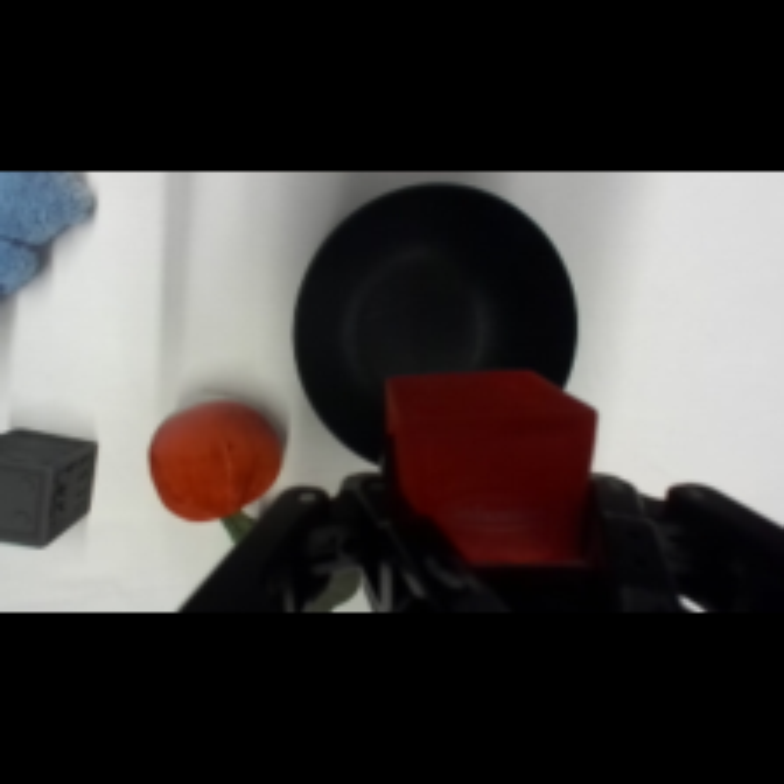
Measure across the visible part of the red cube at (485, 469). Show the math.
Actual size ≈ 5.1 cm
Edges: (397, 469), (589, 469)
Apparent size = 589 - 397 = 192 px
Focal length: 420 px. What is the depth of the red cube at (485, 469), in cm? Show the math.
Distance from the camera = focal length · actual size / apparent size = 420 · 5.1 / 192 = 11.2 cm
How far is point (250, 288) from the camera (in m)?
0.30
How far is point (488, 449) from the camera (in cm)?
10.9
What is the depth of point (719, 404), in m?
0.35
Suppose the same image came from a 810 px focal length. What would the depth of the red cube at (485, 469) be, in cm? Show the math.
Distance from the camera = focal length · actual size / apparent size = 810 · 5.1 / 192 = 21.5 cm
